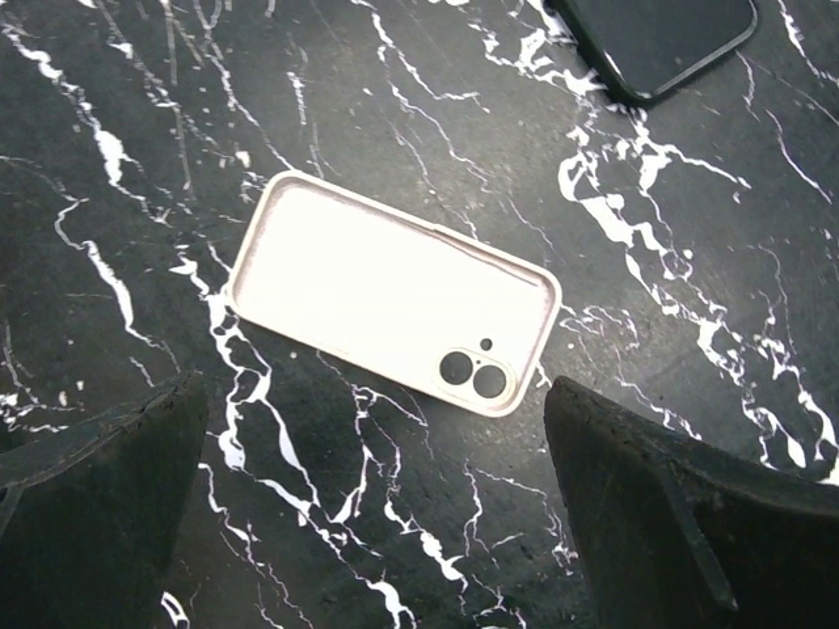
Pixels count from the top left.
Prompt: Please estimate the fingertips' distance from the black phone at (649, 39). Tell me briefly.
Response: Around 0.224 metres to the black phone at (649, 39).

